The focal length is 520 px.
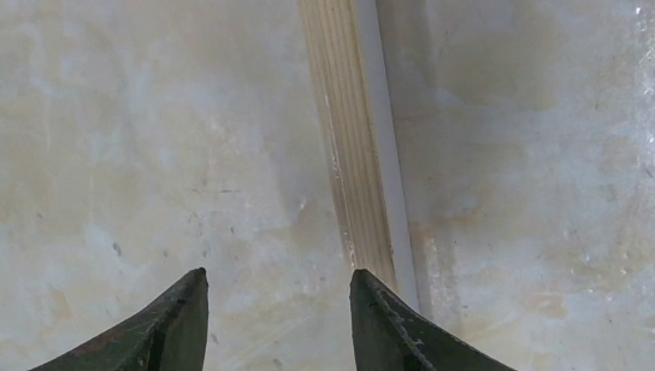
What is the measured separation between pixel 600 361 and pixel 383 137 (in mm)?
95

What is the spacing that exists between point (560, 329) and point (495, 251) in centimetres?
3.2

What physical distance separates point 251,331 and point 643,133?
0.149 m

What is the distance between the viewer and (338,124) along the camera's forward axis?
0.544ft

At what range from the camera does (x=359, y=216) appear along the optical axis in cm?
17.3

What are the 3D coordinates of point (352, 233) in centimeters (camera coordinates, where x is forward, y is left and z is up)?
(17.6, -0.8, -1.6)

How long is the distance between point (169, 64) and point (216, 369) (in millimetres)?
128

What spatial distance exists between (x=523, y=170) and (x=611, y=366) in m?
0.067

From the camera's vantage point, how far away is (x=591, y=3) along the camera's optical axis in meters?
0.134

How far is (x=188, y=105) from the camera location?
0.183 meters

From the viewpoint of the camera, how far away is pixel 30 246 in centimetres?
23.7

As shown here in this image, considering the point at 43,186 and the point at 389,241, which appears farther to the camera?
the point at 43,186

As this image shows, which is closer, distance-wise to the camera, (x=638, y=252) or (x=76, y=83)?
(x=638, y=252)

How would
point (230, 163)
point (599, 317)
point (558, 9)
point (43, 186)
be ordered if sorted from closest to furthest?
1. point (558, 9)
2. point (599, 317)
3. point (230, 163)
4. point (43, 186)

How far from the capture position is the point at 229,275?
0.201 meters

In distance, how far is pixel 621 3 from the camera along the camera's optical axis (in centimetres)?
13.2

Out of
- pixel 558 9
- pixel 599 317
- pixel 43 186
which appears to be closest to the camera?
pixel 558 9

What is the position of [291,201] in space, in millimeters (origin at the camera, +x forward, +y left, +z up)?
(181, 13, -6)

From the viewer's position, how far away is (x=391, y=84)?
157 mm

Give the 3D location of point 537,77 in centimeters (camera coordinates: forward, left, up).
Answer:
(14.3, -5.6, 2.9)

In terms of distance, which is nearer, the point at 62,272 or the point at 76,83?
the point at 76,83

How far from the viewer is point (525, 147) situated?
15.0 centimetres

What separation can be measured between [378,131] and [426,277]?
0.051 m
